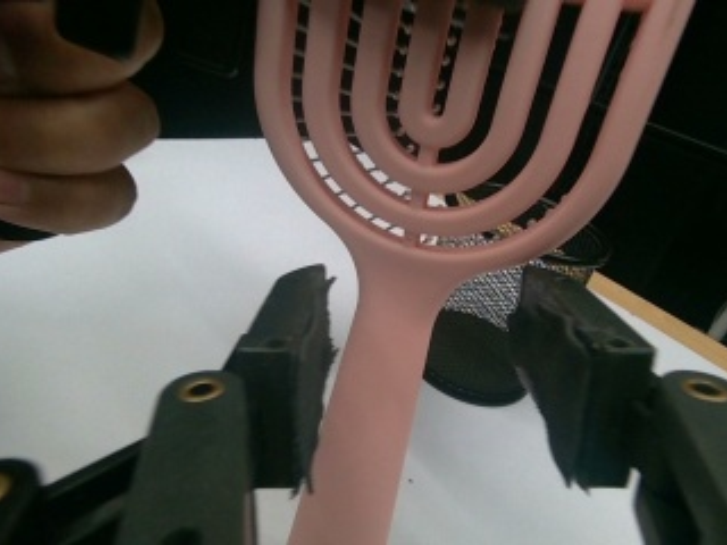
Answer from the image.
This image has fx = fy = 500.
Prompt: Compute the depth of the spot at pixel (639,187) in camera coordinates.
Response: approx. 1597 mm

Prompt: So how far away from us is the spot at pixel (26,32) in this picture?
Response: approx. 105 mm

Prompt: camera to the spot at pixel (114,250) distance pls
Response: approx. 315 mm

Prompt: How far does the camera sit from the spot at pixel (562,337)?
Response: approx. 74 mm

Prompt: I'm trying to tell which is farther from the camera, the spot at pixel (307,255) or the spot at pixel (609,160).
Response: the spot at pixel (307,255)

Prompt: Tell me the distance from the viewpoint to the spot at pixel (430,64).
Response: approx. 103 mm

